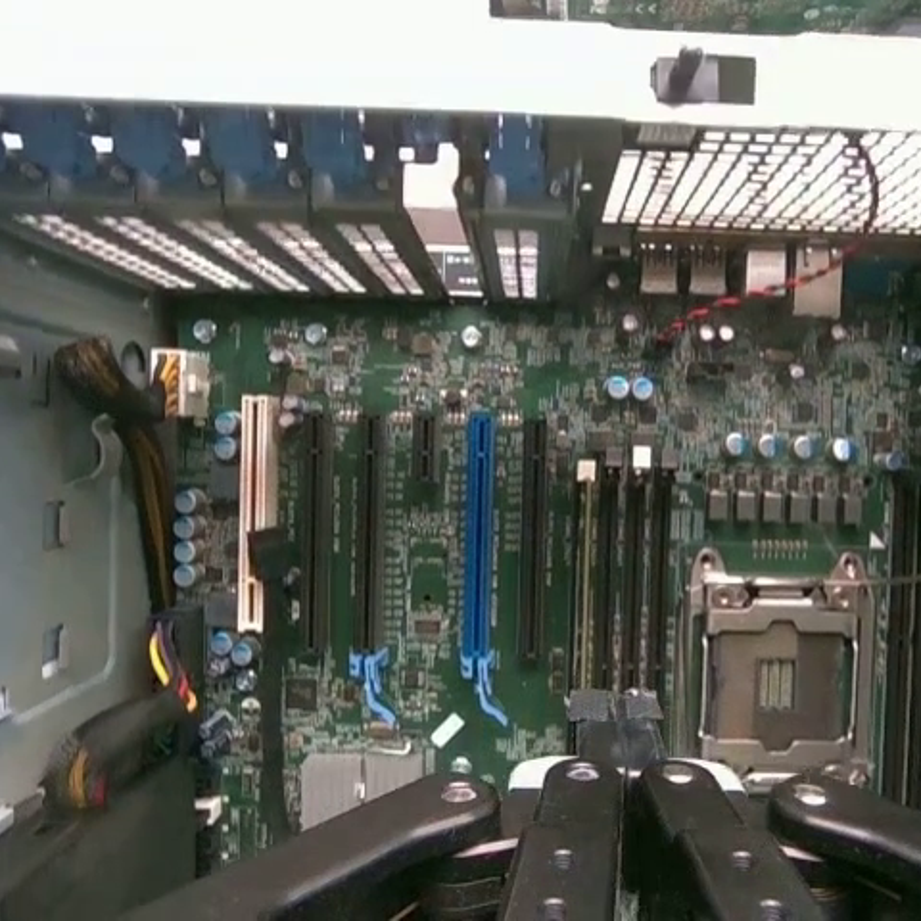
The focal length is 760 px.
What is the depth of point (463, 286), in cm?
26.6
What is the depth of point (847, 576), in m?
0.296
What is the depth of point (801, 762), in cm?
29.3
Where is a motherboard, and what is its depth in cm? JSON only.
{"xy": [501, 490], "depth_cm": 29.2}
